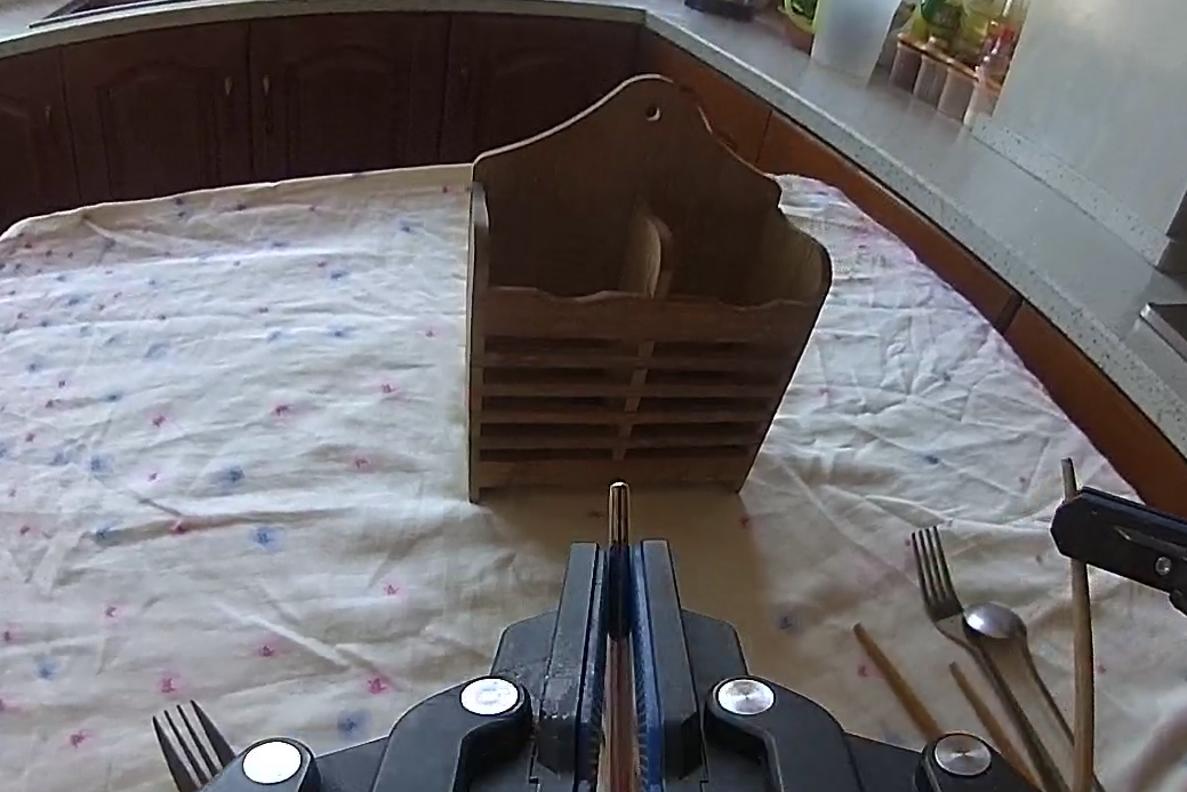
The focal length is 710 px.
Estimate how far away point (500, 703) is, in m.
0.076
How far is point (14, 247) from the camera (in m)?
0.391
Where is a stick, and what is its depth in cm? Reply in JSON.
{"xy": [1079, 784], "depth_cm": 16.0}
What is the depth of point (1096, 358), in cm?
49.9
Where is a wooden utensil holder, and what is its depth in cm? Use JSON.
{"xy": [641, 285], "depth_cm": 28.7}
